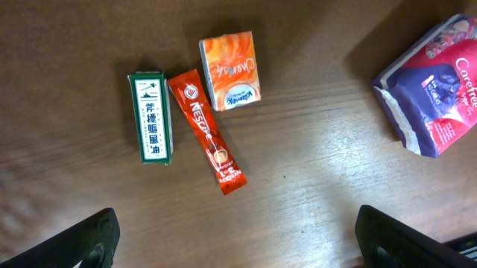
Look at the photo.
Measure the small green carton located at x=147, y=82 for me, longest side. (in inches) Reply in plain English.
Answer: A ruler laid along the small green carton located at x=147, y=82 would read about 4 inches.
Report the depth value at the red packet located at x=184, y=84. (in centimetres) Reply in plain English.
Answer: The distance from the camera to the red packet located at x=184, y=84 is 26 centimetres.
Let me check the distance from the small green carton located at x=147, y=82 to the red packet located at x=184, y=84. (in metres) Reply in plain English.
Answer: The small green carton located at x=147, y=82 and the red packet located at x=184, y=84 are 0.04 metres apart.
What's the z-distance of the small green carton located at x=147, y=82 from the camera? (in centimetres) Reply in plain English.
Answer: Seen from the camera, the small green carton located at x=147, y=82 lies at a depth of 24 centimetres.
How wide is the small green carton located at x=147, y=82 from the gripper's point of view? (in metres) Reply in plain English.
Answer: The real-world width of the small green carton located at x=147, y=82 is close to 0.03 metres.
